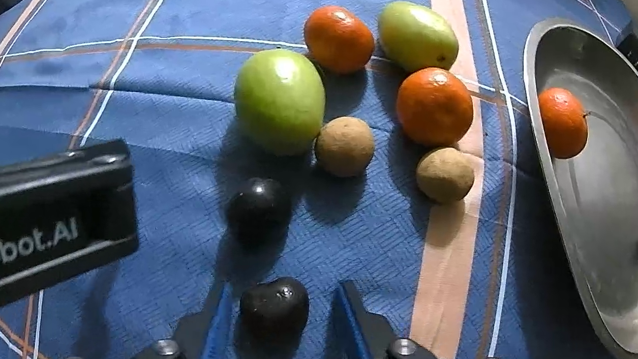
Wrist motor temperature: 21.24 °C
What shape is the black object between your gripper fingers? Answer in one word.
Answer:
Round
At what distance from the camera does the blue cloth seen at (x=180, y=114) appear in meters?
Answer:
0.153
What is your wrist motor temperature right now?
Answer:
21.24 °C
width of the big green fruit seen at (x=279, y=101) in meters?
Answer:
0.037
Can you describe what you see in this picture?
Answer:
Your gripper is over a striped blue cloth with green, orange, tan and black round, fruit-like items on it, beside a metal tray holding another orange one.
